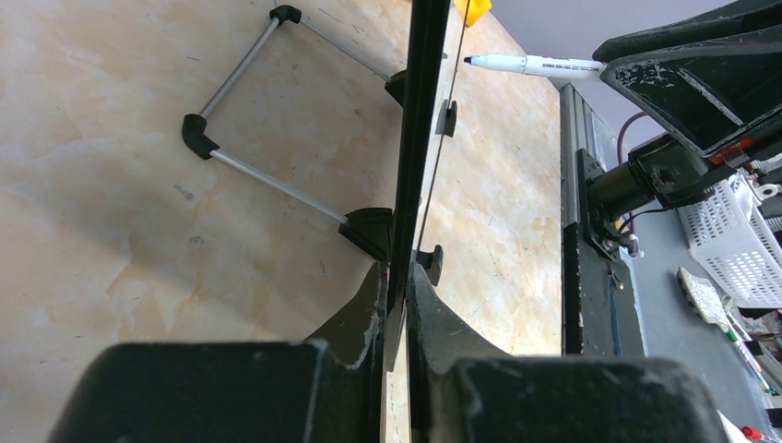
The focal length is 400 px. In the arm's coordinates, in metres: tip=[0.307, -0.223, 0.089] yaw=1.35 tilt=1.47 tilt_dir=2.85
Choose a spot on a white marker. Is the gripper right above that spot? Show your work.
White marker: at (533, 65)
Going straight down, the gripper lands at: (306, 331)
Offset right in the image: about 0.058 m
Offset up in the image: about 0.122 m
Image right, in the arm's axes = (cos(yaw), sin(yaw)) = (cos(1.35), sin(1.35)) = (0.219, 0.976)
Image up, in the arm's axes = (-sin(yaw), cos(yaw)) = (-0.976, 0.219)
Move = offset right * image right + offset up * image up = 0.058 * (0.219, 0.976) + 0.122 * (-0.976, 0.219) = (-0.106, 0.083) m
New position = tip + move = (0.307, -0.223) + (-0.106, 0.083) = (0.201, -0.140) m
Length of the move = sqrt((-0.106)^2 + 0.083^2) = 0.135 m
Lined up (within 0.02 m)? 0.135 >= 0.02, so no
